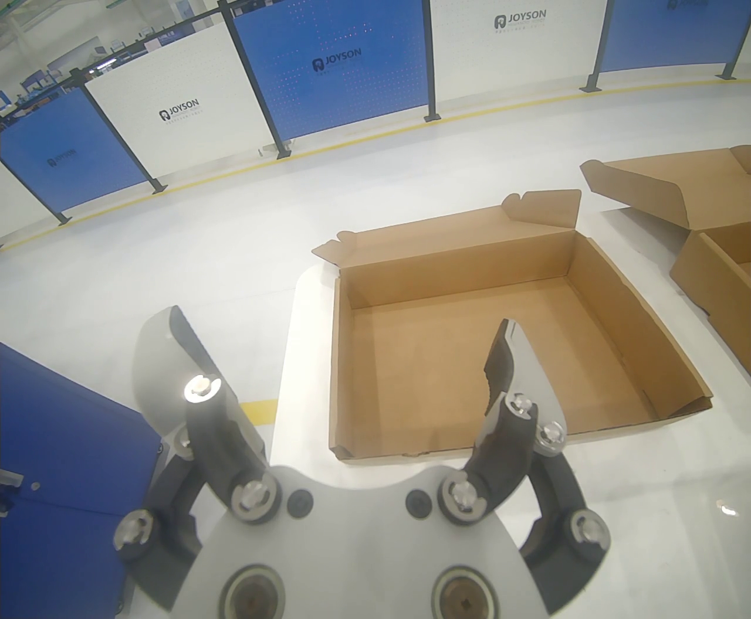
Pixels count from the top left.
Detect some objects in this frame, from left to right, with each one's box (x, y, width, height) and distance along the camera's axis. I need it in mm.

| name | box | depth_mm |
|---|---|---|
| black barrier post | [70, 69, 97, 126] | 2196 |
| white barrier panel | [87, 23, 186, 154] | 2477 |
| black barrier post | [218, 0, 73, 159] | 1996 |
| blue barrier panel | [235, 0, 193, 140] | 2330 |
| open cardboard box | [313, 190, 398, 269] | 399 |
| black barrier post | [422, 0, 19, 123] | 2650 |
| white barrier panel | [431, 0, 175, 101] | 2264 |

